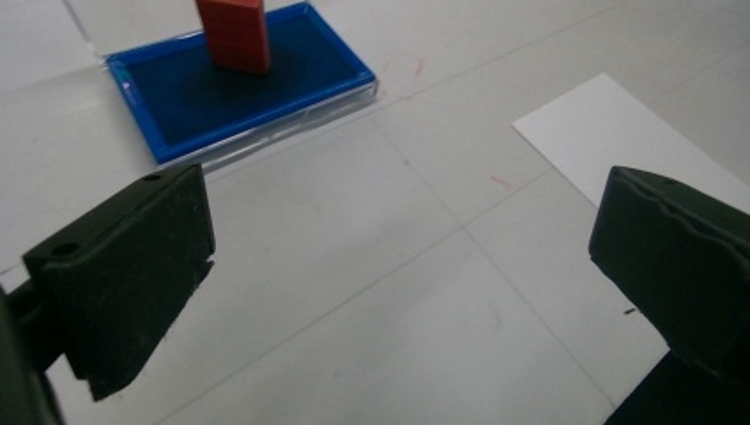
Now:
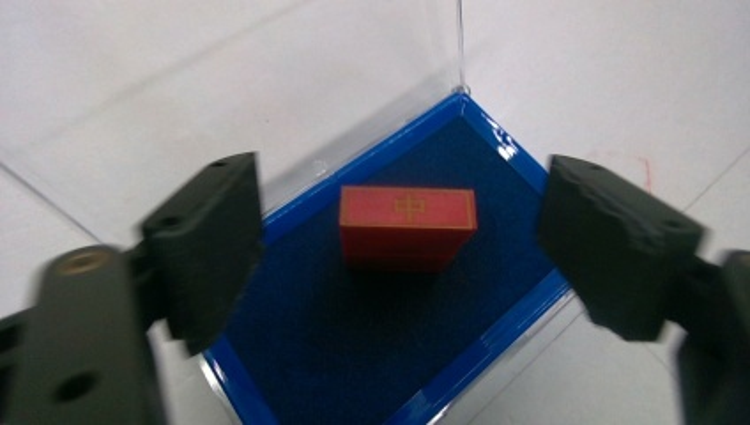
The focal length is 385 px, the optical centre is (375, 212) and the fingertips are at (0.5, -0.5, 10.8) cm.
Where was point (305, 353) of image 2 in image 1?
[179, 97]
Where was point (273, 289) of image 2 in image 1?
[168, 70]
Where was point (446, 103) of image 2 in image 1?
[295, 5]
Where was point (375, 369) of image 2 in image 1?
[217, 108]
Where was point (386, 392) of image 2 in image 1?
[220, 118]
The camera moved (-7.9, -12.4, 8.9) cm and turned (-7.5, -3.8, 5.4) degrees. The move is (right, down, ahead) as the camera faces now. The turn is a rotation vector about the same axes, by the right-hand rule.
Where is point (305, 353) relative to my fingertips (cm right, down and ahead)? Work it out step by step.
Match in image 1: (179, 97)
Lens distortion: small
With the camera's turn undone = (179, 97) rotated by (7.5, 3.8, -5.4) degrees = (190, 63)
Shift in y = 63 − 353 = -290 px
Pixels from centre = 63 − 212 = -149 px
Depth = (focal length × move down − pixels from centre × move ahead) ÷ shift = (385 × (-12.4) − (-149) × 8.9) ÷ (-290) = (-4774 − (-1326.1)) ÷ (-290) = -3447.9 ÷ (-290) = 11.9 cm
Right of the camera = (x − centre x) × depth ÷ focal length = (305 − 375) × 11.9 ÷ 385 = -2.2 cm
Down from the camera = (y − centre y) × depth ÷ focal length = (353 − 212) × 11.9 ÷ 385 = 4.4 cm
Offset = (right, down, depth) − fingertips = (-2.2, 4.4, 11.9) − (0.5, -0.5, 10.8) = (-2.7, 4.9, 1.1) cm
Between the fingers? no
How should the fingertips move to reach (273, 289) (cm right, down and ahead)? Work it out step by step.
Match in image 1: (168, 70)
Lens distortion: small
With the camera's turn undone = (168, 70) rotated by (7.5, 3.8, -5.4) degrees = (175, 36)
Shift in y = 36 − 289 = -253 px
Pixels from centre = 36 − 212 = -176 px
Depth = (focal length × move down − pixels from centre × move ahead) ÷ shift = (385 × (-12.4) − (-176) × 8.9) ÷ (-253) = (-4774 − (-1566.4)) ÷ (-253) = -3207.6 ÷ (-253) = 12.7 cm
Right of the camera = (x − centre x) × depth ÷ focal length = (273 − 375) × 12.7 ÷ 385 = -3.4 cm
Down from the camera = (y − centre y) × depth ÷ focal length = (289 − 212) × 12.7 ÷ 385 = 2.5 cm
Offset = (right, down, depth) − fingertips = (-3.4, 2.5, 12.7) − (0.5, -0.5, 10.8) = (-3.9, 3.0, 1.9) cm
Between the fingers? no
